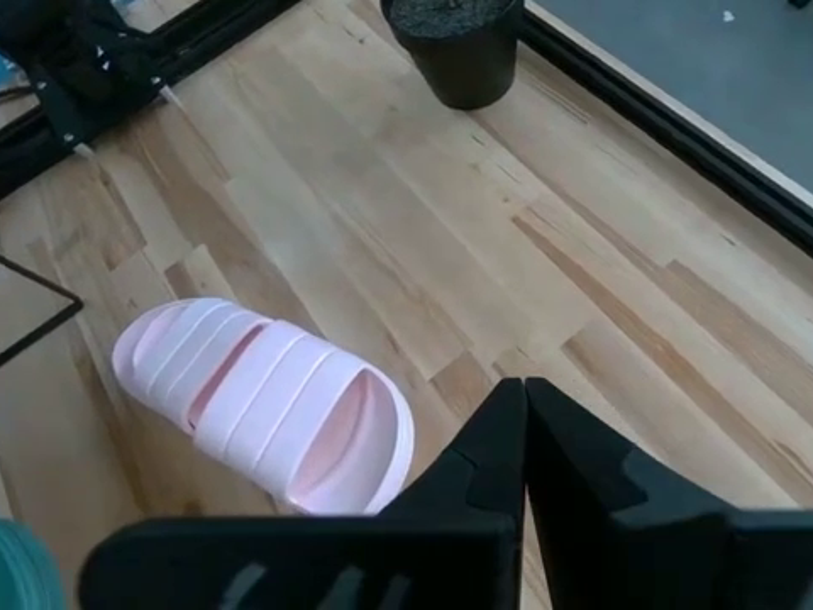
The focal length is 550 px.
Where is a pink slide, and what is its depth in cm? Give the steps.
Location: (271, 407)
Edges: (230, 465), (306, 332)
Apparent size = sqrt((306 - 230)**2 + (465 - 332)**2) = 153 px
Actual size ~ 9.2 cm
Depth = focal length * actual size / apparent size = 550 * 9.2 / 153 = 33.1 cm
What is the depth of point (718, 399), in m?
0.380
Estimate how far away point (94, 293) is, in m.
0.521
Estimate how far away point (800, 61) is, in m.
1.619
